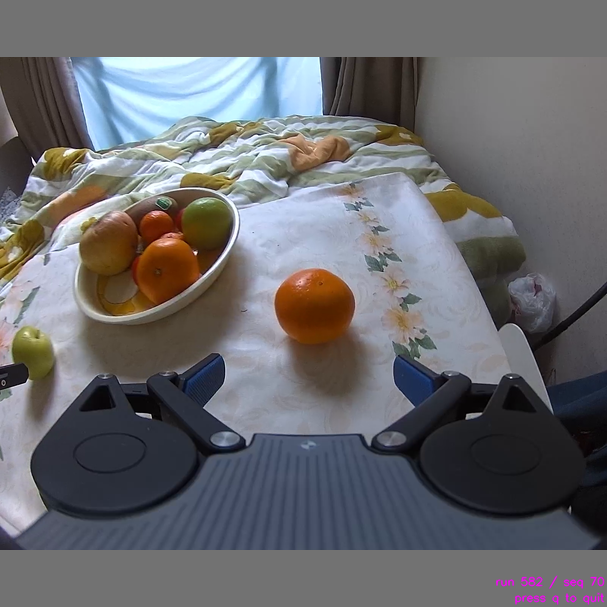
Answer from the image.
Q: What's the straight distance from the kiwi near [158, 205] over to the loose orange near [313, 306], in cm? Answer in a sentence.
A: The straight-line distance between the kiwi near [158, 205] and the loose orange near [313, 306] is 22 cm.
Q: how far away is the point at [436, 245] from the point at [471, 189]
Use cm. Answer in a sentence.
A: The vector from the point at [471, 189] to the point at [436, 245] has a length of 76 cm.
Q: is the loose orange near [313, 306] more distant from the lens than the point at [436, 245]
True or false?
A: false
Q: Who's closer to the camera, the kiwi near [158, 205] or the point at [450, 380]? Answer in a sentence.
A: In the comparison between the kiwi near [158, 205] and the point at [450, 380], the closer to the camera is the point at [450, 380].
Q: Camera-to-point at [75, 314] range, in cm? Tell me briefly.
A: The point at [75, 314] sits 24 cm from the camera.
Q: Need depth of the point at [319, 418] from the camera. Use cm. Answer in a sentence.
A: The point at [319, 418] appears at a camera distance of 18 cm.
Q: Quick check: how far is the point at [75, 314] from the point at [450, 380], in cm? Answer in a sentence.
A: Measured in 3D, the distance from the point at [75, 314] to the point at [450, 380] is 34 cm.
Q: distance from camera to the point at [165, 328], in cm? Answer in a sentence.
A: The estimated depth of the point at [165, 328] from the camera is 23 cm.
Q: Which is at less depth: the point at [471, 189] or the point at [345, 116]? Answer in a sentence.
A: Between the point at [345, 116] and the point at [471, 189], the nearer to the camera turns out to be the point at [471, 189].
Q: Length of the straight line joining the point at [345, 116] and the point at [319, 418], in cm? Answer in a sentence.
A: The 3D distance between the point at [345, 116] and the point at [319, 418] comes to 136 cm.
